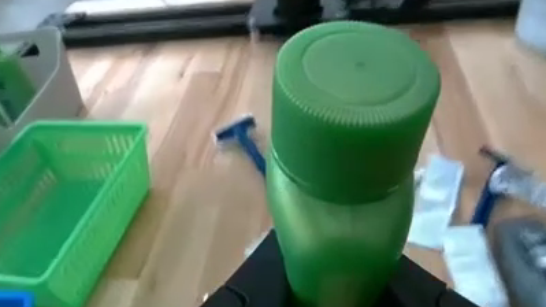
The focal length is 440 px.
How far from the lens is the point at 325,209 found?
0.065 meters

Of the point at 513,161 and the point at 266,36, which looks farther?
the point at 266,36

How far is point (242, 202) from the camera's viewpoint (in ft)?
1.165

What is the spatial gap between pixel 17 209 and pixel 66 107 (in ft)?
0.496

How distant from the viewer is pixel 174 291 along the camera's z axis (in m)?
0.295

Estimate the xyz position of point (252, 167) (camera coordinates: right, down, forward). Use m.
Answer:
(-0.018, 0.013, 0.387)

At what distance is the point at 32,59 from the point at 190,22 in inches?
8.42

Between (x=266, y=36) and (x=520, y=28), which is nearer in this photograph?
(x=520, y=28)

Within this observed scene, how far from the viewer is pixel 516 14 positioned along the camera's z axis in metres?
0.540

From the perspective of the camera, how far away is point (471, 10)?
0.547 metres

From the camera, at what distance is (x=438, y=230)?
0.301 m

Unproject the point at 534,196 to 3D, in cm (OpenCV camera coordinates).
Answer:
(18.5, 3.1, 30.8)

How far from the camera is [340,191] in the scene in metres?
0.063

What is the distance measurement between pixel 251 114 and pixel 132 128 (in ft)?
0.433

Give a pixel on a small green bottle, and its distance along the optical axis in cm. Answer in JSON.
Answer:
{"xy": [349, 191], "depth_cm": 6.2}

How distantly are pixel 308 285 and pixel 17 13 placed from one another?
3.893 metres

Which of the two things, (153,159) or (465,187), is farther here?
(153,159)

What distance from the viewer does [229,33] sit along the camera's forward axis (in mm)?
613
